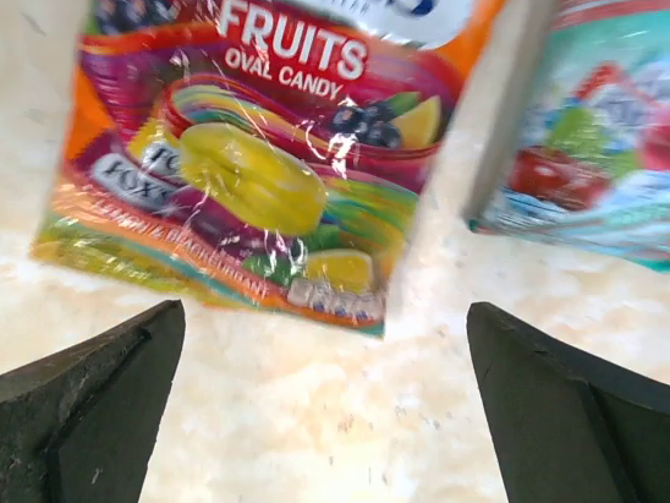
the spot at (621, 60) range from camera: 14.5 cm
the spot at (374, 370) depth (from camera): 21.8 cm
camera-to-spot at (611, 25) distance: 14.1 cm
the spot at (98, 4) depth: 13.7 cm
distance from camera to the spot at (105, 288): 19.8 cm
range to the spot at (434, 67): 15.2 cm
